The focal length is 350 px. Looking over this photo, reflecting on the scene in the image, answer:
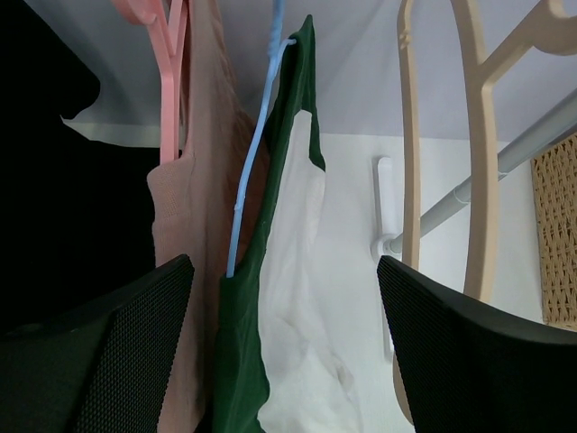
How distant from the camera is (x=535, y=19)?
17.5 cm

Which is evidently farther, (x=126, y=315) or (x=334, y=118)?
(x=334, y=118)

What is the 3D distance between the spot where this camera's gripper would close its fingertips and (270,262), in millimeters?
222

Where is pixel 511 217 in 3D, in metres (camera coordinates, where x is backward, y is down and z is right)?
(-0.688, -0.004, 0.438)

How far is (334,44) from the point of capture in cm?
48.7

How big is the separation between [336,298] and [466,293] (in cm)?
39.9

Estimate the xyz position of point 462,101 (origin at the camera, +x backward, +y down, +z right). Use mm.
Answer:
(-620, -211, 308)

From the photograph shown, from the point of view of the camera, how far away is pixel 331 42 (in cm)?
48.3

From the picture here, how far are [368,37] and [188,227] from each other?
0.425m

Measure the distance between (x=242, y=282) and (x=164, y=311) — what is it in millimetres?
65

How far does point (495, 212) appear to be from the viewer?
197 mm

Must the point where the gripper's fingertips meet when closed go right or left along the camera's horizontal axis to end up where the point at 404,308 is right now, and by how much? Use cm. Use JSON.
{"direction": "right", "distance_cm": 4.1}

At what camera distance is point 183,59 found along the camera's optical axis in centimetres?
20.8

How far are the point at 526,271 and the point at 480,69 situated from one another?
1.884 feet

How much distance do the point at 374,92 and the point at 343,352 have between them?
1.406ft

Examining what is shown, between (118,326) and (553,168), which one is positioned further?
(553,168)

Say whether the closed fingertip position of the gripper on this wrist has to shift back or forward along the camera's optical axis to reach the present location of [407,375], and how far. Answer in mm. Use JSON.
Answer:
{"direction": "back", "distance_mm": 33}

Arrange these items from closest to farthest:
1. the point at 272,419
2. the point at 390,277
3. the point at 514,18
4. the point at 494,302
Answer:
the point at 390,277 → the point at 272,419 → the point at 514,18 → the point at 494,302

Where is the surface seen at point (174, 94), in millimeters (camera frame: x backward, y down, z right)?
(-183, -66, -60)

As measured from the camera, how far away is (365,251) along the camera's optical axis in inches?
24.47

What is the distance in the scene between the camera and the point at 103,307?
0.292 ft

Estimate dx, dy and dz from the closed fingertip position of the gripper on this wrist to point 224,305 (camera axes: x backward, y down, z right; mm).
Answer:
(-29, 24, -31)

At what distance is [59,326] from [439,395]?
9.4cm

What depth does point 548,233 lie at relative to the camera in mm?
657

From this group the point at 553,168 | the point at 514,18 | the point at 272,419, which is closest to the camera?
the point at 272,419

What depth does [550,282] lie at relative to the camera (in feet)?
2.063

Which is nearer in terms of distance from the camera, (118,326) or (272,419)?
(118,326)
